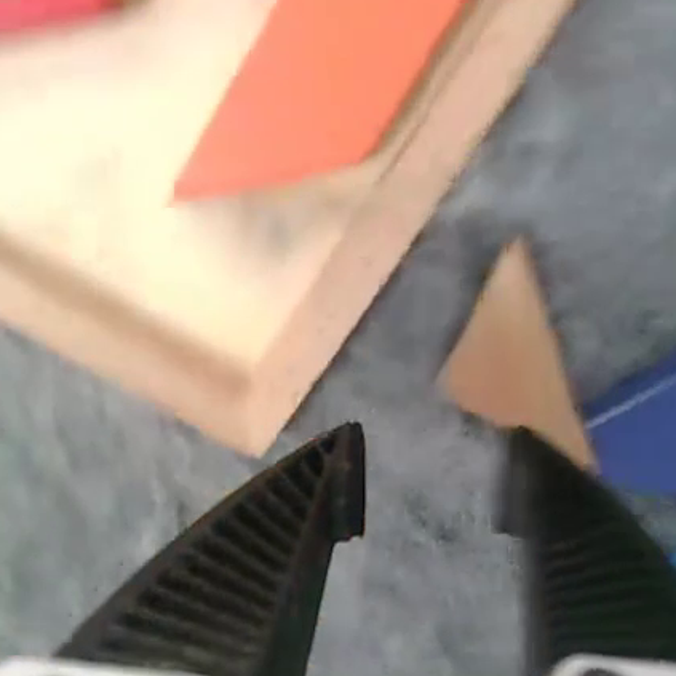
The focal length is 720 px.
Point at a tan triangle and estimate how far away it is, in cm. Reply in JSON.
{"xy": [510, 361], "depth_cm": 14.0}
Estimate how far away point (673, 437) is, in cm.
14.9
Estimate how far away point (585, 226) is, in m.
0.142
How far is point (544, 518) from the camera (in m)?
0.104
